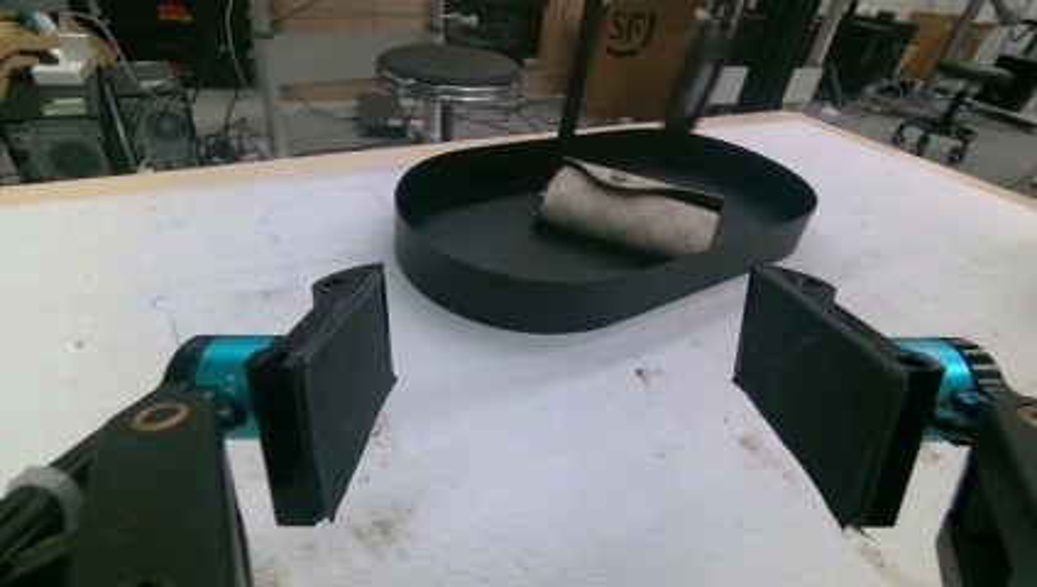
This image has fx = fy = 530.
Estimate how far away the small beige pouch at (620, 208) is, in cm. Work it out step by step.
Physical size ~ 10.3 cm
Endpoints: (545, 189), (713, 232)
Size in pixels = sqrt((713 - 545)**2 + (232 - 189)**2) = 173 px
Depth = focal length * physical size / size in pixels = 530 * 10.3 / 173 = 31.6 cm
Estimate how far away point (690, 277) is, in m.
0.288
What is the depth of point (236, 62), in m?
1.867
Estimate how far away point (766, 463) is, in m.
0.204
